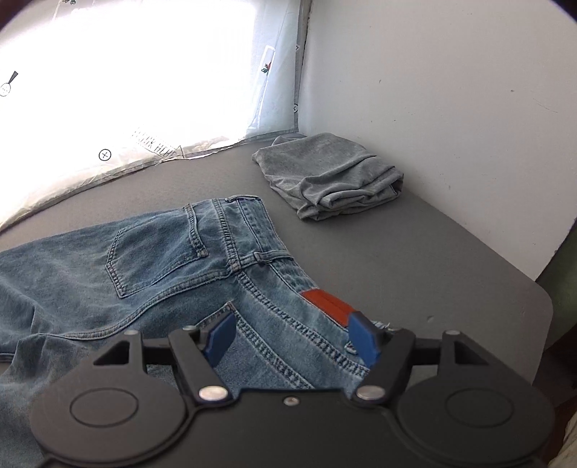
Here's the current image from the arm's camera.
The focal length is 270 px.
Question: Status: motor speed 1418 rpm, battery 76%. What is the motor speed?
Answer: The motor speed is 1418 rpm.

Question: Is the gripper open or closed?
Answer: It is open.

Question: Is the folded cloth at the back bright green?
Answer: No, the folded cloth at the back is grey.

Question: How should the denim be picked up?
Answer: Pinch a fold or edge of the fabric firmly and lift it slowly so it doesn't snag.

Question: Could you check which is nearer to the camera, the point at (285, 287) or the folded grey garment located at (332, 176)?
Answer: The point at (285, 287).

